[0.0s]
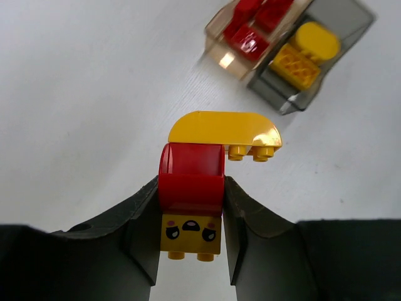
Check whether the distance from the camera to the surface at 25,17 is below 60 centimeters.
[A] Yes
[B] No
A
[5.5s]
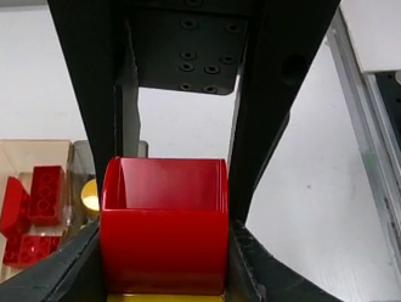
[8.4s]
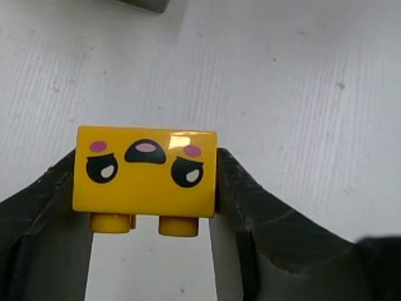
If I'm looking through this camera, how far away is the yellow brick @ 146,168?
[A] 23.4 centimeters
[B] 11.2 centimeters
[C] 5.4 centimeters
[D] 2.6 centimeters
B
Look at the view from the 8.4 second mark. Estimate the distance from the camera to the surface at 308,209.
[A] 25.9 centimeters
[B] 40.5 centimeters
B
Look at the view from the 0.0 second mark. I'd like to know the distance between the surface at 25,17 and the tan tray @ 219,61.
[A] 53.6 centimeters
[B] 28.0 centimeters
B
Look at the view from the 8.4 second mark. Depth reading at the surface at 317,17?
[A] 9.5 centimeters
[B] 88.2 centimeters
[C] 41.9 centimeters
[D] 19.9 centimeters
C
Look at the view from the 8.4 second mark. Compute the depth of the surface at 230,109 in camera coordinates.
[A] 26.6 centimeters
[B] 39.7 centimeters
B
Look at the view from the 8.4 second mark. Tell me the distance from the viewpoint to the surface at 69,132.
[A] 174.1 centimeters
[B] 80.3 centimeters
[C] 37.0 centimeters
C
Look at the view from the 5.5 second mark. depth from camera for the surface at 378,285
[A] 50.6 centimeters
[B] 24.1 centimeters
A
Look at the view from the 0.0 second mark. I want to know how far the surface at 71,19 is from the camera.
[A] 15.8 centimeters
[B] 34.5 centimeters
B
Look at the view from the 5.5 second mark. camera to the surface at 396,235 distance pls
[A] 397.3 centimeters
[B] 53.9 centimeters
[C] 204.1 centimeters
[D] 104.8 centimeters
B
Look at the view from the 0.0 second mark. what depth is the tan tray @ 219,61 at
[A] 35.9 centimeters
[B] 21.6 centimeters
A
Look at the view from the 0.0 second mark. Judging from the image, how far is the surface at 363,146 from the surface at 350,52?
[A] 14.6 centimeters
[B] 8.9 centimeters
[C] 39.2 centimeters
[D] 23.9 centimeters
A
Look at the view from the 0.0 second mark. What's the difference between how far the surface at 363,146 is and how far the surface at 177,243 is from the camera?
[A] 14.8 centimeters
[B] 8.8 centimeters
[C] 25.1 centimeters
C
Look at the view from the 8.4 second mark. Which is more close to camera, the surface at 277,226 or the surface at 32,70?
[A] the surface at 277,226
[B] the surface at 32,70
A
